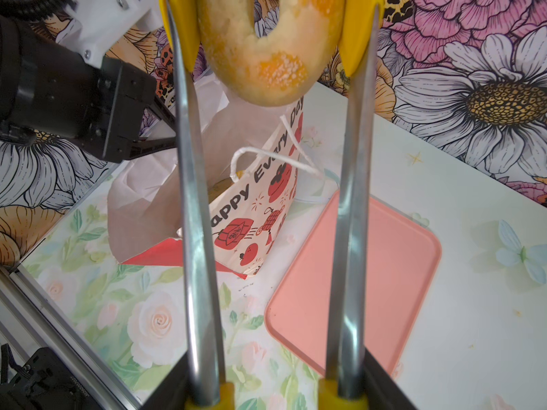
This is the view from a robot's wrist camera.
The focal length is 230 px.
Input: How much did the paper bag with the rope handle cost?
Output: I can't tell the bag's price from the photo.
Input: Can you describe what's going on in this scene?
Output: A gripper with two long metal fingers and yellow ends is over a table with a floral-patterned surface, with a bagel-like ring at the top of the view. Below are an open printed paper bag with a white rope handle and a flat pink tray. A black robotic gripper reaches in from the left, and boldly flowered fabric fills the background.
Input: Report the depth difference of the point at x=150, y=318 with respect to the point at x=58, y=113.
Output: 225 millimetres.
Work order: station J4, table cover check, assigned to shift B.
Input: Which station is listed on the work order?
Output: Station J4
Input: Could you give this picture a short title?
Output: Bagel Above a Floral Table
